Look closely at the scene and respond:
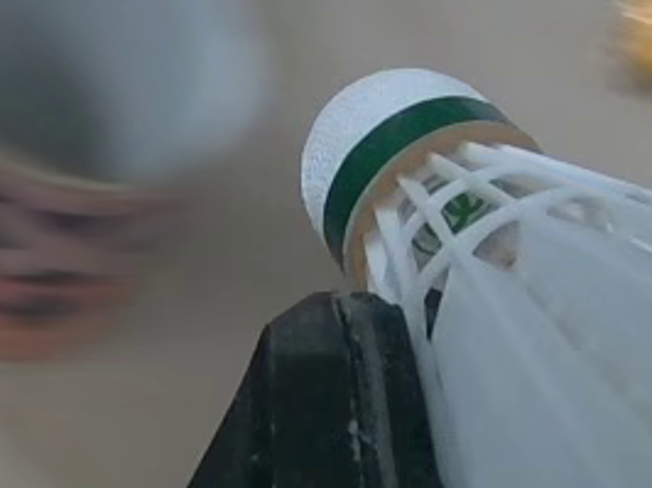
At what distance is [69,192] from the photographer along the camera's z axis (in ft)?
0.651

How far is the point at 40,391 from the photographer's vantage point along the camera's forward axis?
25.9cm

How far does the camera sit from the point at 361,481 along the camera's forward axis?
0.208ft

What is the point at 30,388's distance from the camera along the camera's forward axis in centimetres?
25.8

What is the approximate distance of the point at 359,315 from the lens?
76 millimetres

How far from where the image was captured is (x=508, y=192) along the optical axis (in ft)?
0.289

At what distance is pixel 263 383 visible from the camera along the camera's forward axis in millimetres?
73
